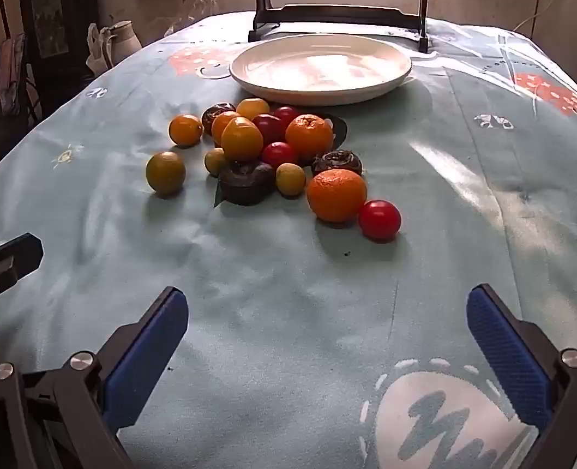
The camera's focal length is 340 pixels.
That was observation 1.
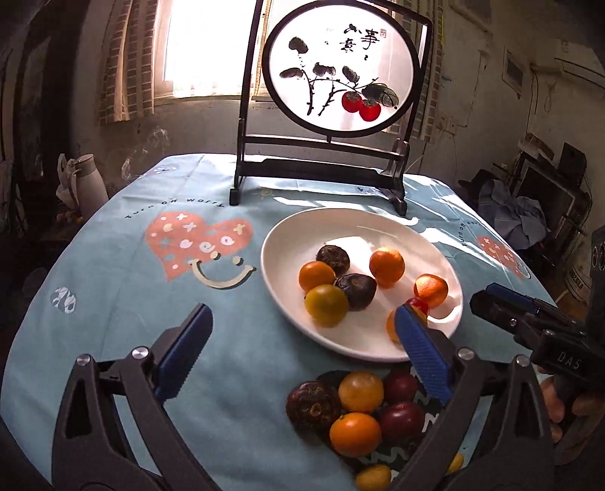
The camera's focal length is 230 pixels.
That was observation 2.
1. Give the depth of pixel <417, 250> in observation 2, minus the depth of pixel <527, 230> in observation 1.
11.1 centimetres
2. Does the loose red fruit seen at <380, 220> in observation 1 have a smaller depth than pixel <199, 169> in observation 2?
Yes
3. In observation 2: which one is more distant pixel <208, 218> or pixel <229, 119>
Pixel <229, 119>
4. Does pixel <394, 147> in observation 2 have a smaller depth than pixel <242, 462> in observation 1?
No
